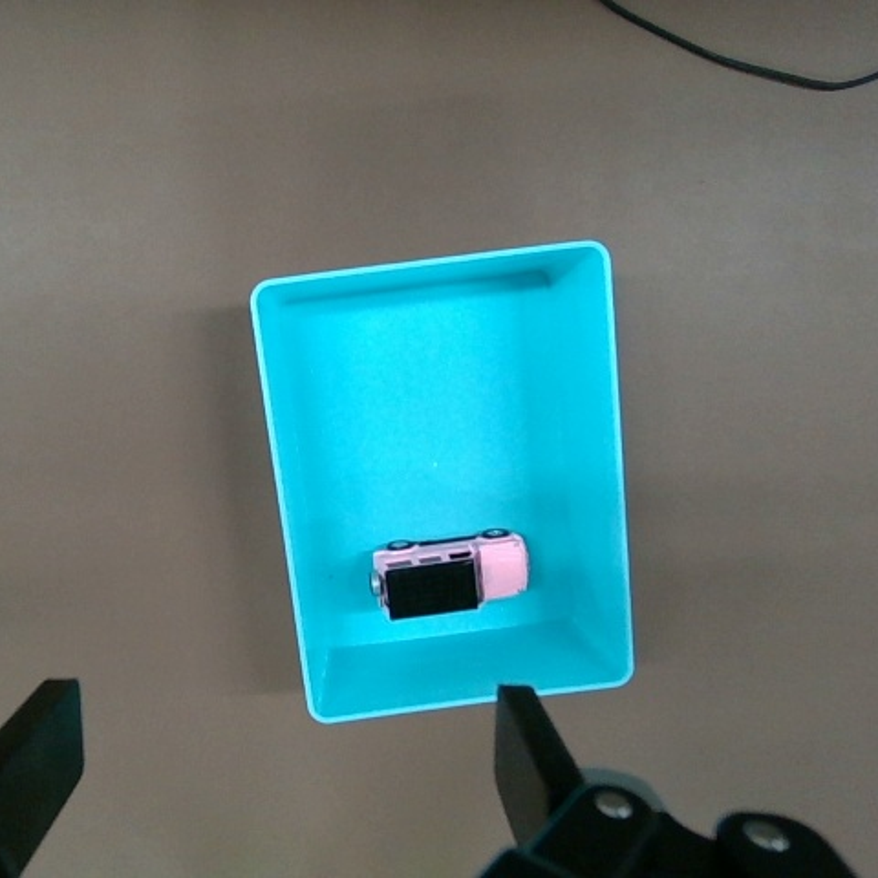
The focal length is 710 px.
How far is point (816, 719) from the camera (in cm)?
62.2
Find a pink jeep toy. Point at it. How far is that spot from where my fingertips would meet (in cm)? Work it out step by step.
Where the fingertips would meet: pixel (294, 699), depth ≈ 16.4 cm
Pink jeep toy: pixel (452, 575), depth ≈ 54.7 cm
Ahead = object depth − fingertip depth = 54.7 − 16.4 = 38.3 cm
Right of the fingertips ≈ 9.7 cm
Down from the fingertips ≈ 4.3 cm
Distance = √(ahead² + right² + down²) = √(38.3² + 9.7² + 4.3²) = 39.7 cm
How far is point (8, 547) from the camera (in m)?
0.592
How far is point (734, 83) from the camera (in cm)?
54.3
